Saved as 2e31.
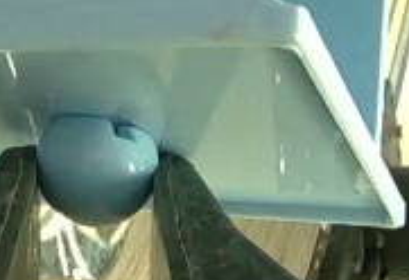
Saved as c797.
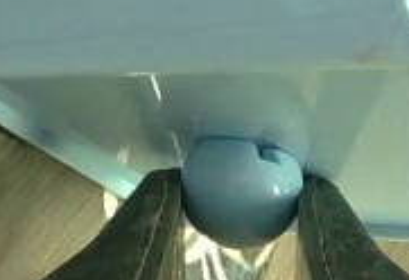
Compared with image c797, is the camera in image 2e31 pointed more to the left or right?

Right

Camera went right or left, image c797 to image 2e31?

Right

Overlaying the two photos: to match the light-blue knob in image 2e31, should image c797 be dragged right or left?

Left

